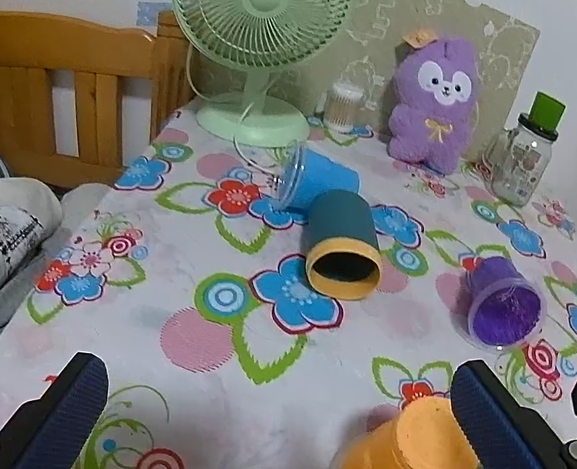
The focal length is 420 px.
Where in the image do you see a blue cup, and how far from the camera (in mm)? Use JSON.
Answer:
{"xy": [316, 179], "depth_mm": 426}

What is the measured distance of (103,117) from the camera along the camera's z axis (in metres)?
0.71

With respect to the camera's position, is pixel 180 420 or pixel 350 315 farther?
pixel 350 315

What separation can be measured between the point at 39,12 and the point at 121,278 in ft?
2.02

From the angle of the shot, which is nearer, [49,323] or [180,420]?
[180,420]

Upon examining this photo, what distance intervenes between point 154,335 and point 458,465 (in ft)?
0.75

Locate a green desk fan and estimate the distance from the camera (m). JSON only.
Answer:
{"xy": [262, 17], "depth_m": 0.426}

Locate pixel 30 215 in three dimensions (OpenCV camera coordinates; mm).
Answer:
(-384, -28, 533)

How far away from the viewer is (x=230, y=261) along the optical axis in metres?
0.38

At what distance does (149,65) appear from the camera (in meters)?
0.64

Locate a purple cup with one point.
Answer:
[502, 299]

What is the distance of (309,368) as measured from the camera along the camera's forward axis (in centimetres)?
30.5

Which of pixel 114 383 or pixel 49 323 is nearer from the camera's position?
pixel 114 383

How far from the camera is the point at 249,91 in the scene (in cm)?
58.7

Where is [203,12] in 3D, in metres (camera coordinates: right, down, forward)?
(-0.098, -0.261, 0.430)

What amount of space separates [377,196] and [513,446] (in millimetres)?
476

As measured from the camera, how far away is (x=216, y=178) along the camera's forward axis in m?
0.48

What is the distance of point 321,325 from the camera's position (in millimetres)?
341

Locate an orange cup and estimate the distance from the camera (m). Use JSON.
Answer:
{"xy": [400, 465], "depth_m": 0.179}

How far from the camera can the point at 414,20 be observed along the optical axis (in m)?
0.60

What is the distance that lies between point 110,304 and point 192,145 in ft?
0.96
